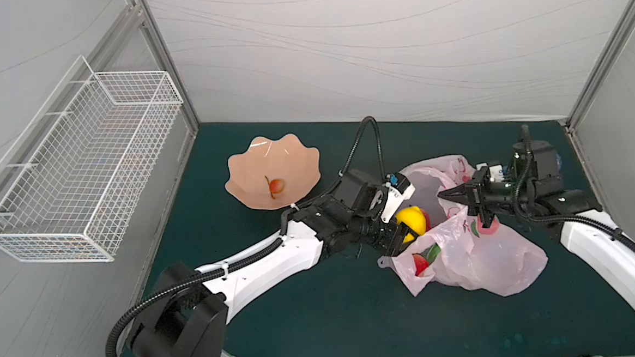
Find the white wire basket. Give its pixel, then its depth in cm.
(64, 194), 68.5 cm
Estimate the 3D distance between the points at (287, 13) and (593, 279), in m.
0.860
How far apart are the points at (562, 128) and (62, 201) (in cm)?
128.2
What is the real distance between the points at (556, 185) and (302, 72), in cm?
74.6
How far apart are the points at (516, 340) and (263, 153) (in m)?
0.779
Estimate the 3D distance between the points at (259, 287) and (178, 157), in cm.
83.5
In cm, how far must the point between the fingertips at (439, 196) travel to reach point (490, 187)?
11.3
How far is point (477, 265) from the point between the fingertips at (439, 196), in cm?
14.9
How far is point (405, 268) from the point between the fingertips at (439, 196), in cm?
15.9
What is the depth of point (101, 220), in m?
0.587
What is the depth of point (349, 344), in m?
0.837
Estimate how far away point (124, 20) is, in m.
0.907
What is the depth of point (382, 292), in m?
0.929
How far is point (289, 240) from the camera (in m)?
0.566
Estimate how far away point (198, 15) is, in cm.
99.6
